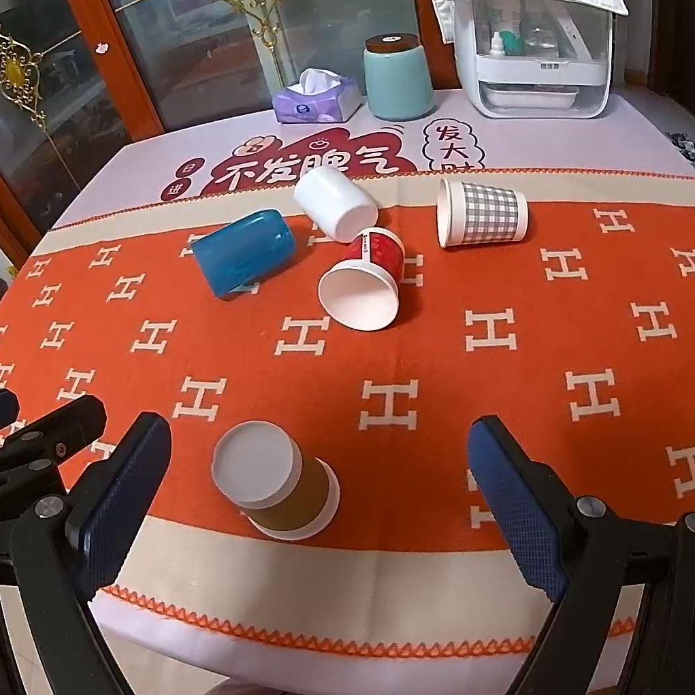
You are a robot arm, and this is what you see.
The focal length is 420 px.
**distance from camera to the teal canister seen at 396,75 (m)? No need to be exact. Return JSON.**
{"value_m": 0.58}

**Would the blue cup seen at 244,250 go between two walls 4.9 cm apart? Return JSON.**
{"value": false}

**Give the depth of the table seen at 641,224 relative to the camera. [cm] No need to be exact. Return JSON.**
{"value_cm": 39}

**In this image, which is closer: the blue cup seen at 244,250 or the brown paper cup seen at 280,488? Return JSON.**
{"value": "brown paper cup"}

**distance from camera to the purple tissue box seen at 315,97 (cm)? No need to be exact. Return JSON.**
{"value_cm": 68}

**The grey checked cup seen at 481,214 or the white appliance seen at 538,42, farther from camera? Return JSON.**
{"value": "white appliance"}

